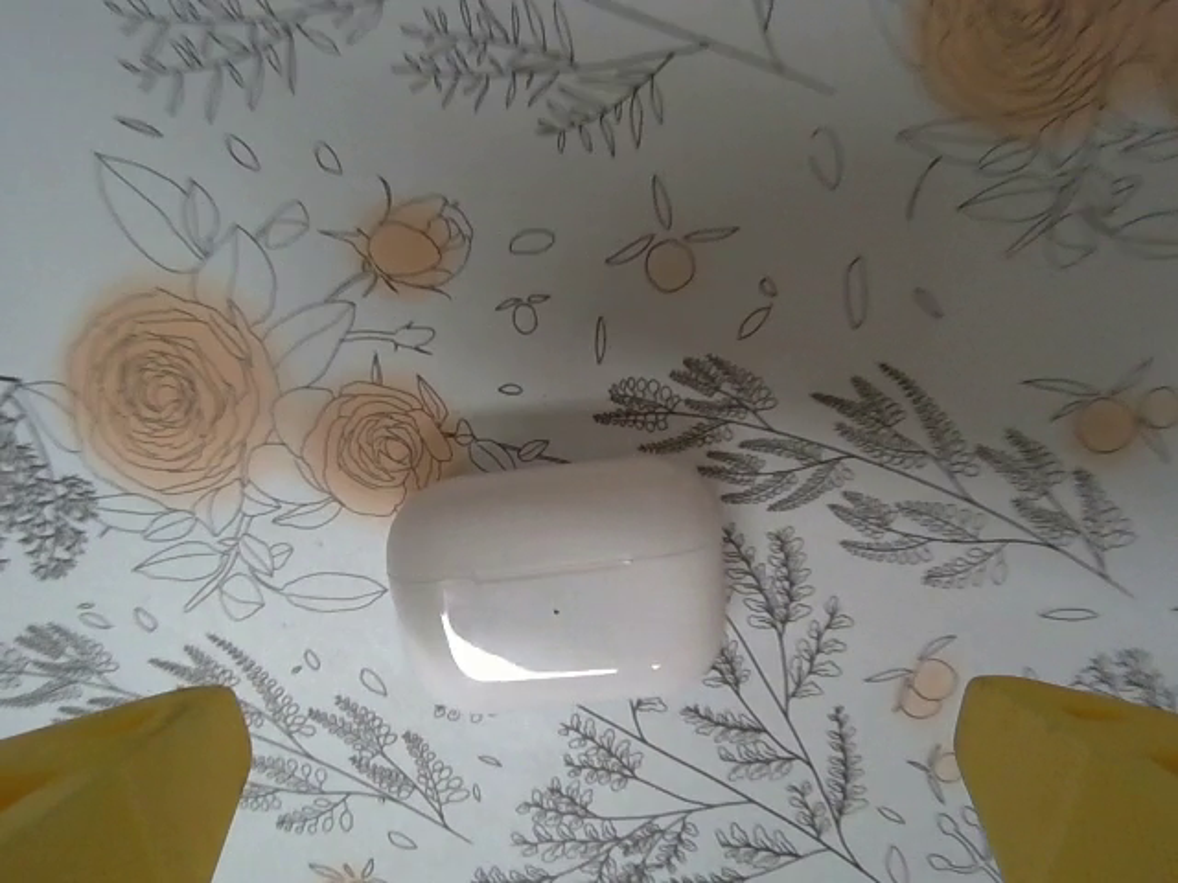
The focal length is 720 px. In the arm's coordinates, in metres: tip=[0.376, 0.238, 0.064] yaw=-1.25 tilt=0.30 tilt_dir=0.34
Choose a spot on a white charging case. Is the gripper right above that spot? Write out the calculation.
White charging case: at (554, 584)
Where the gripper would land: (601, 621)
Gap right in the picture ≈ -0.008 m
Gap up in the picture ≈ 0.007 m
Picture right, in the arm's axes = (cos(yaw), sin(yaw)) = (cos(-1.25), sin(-1.25)) = (0.315, -0.949)
Picture up, in the arm's axes = (-sin(yaw), cos(yaw)) = (0.949, 0.315)
Move = gap right × picture right + gap up × picture up = -0.008 × (0.315, -0.949) + 0.007 × (0.949, 0.315) = (0.004, 0.010) m
New position = tip + move = (0.376, 0.238) + (0.004, 0.010) = (0.380, 0.248) m
Distance to move = √(0.004² + 0.010²) = 0.011 m
Lined up (within 0.02 m)? 0.011 < 0.02, so yes
